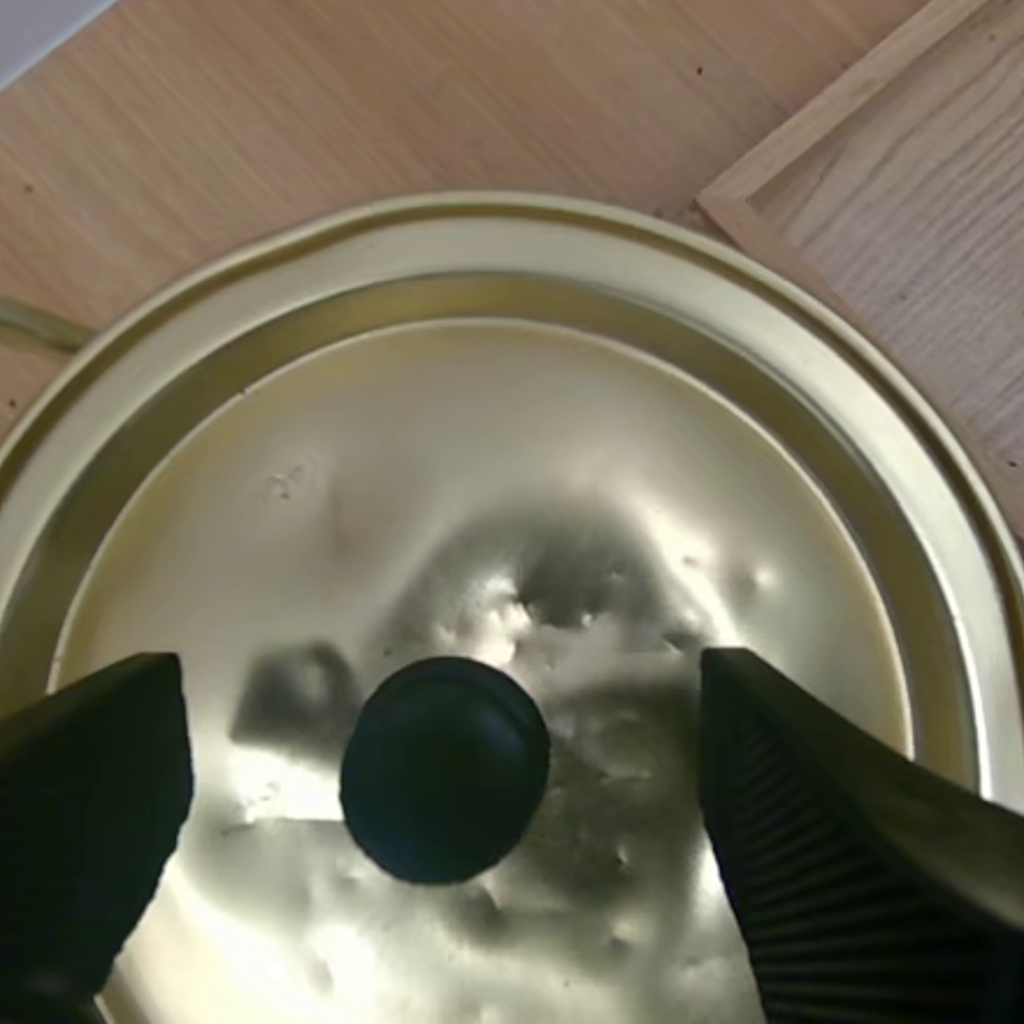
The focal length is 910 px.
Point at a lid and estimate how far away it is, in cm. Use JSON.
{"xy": [535, 437], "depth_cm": 14.0}
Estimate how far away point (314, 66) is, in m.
0.228
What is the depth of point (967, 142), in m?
0.211
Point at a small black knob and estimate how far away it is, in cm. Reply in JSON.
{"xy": [446, 751], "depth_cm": 10.4}
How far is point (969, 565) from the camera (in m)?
0.132
